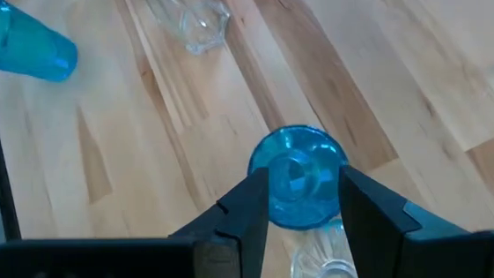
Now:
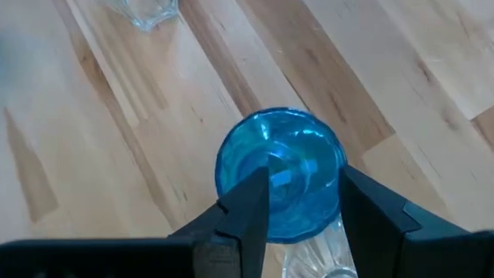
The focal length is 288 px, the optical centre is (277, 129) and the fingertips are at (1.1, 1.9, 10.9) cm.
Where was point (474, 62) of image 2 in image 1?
[472, 102]
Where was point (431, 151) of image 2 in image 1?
[429, 175]
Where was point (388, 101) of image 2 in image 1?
[395, 129]
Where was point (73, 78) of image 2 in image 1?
[134, 89]
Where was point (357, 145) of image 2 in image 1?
[365, 164]
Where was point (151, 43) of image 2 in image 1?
[199, 65]
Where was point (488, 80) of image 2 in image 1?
[483, 118]
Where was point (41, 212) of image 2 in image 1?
[98, 196]
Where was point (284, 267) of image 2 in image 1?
[293, 261]
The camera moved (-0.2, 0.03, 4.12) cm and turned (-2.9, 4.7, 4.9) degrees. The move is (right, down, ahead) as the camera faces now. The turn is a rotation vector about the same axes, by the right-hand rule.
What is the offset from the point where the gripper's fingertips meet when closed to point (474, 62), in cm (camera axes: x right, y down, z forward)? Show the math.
In image 1: (472, 102)
Lens distortion: small
Without the rotation = (472, 102) rotated by (2.9, -4.7, -4.9) degrees = (437, 74)
Shift in x = 437 - 474 = -37 px
Pixels from centre = 437 - 277 = 160 px
Depth = (focal length · move right - pixels from centre · move ahead) / shift = (288 · (-0.2) - 160 · 4.12) / (-37) = (-57.6 - 659.2) / (-37) = -716.8 / (-37) = 19.4 cm
Right of the camera ≈ 13.4 cm
Down from the camera ≈ -4.6 cm
From the fingertips = (right, down, depth) - fingertips = (13.4, -4.6, 19.4) - (1.1, 1.9, 10.9) = (12.3, -6.5, 8.5) cm
If I closed now, would that point be between the fingertips? no
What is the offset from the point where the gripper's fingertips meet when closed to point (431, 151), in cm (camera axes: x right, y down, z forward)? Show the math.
In image 1: (429, 175)
Lens distortion: small
Without the rotation = (429, 175) rotated by (2.9, -4.7, -4.9) degrees = (402, 147)
Shift in x = 402 - 431 = -29 px
Pixels from centre = 402 - 277 = 125 px
Depth = (focal length · move right - pixels from centre · move ahead) / shift = (288 · (-0.2) - 125 · 4.12) / (-29) = (-57.6 - 515) / (-29) = -572.6 / (-29) = 19.7 cm
Right of the camera = (x - centre x) · depth / focal length = (431 - 277) · 19.7 / 288 = 10.5 cm
Down from the camera = (y - centre y) · depth / focal length = (151 - 129) · 19.7 / 288 = 1.5 cm
From the fingertips = (right, down, depth) - fingertips = (10.5, 1.5, 19.7) - (1.1, 1.9, 10.9) = (9.4, -0.4, 8.8) cm
If I closed now, would that point be between the fingertips? no
